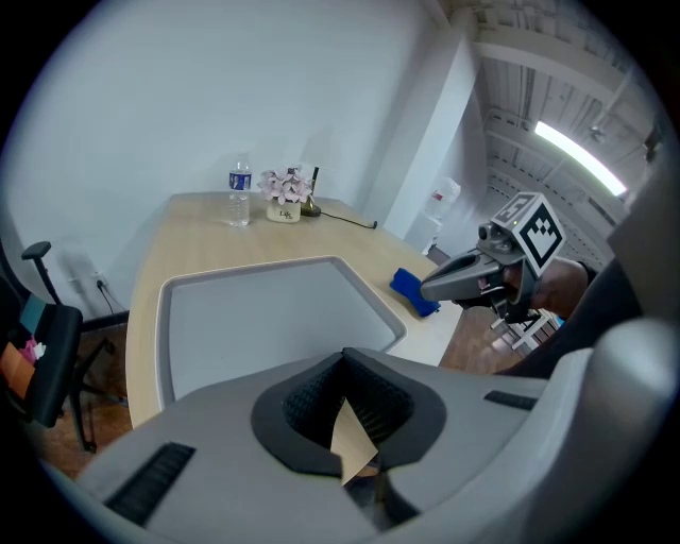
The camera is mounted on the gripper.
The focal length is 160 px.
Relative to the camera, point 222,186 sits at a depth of 60.9 centimetres.
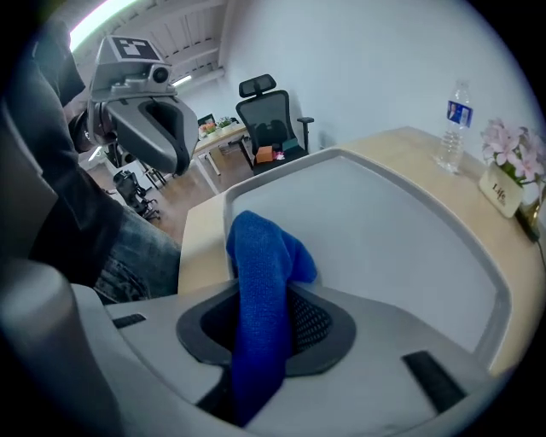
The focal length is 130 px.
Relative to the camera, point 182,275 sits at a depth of 16.1 centimetres.
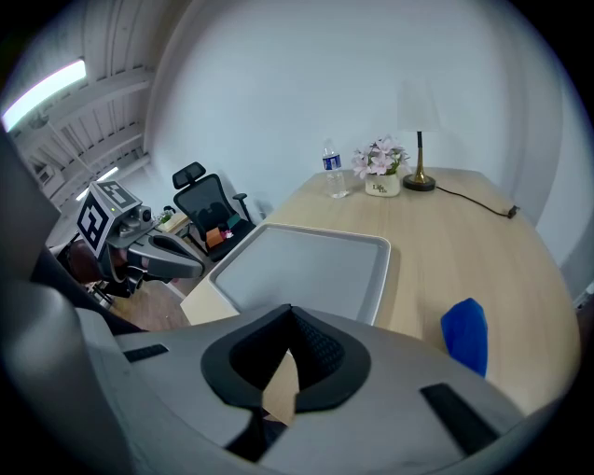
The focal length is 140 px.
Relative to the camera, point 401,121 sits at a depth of 34.2 centimetres.
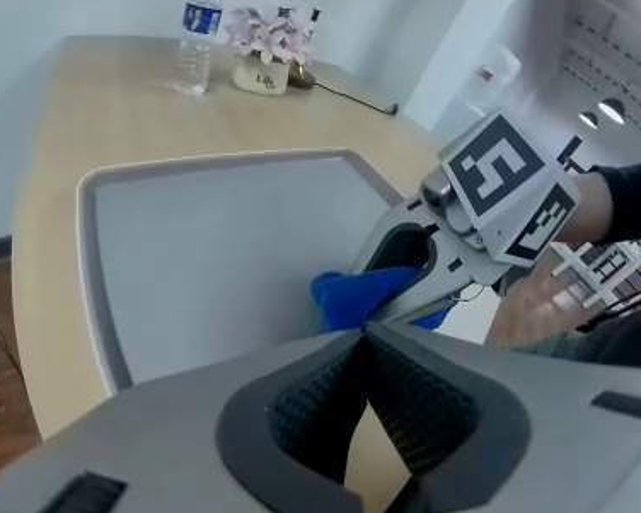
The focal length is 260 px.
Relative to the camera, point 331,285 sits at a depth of 19.0 centimetres.
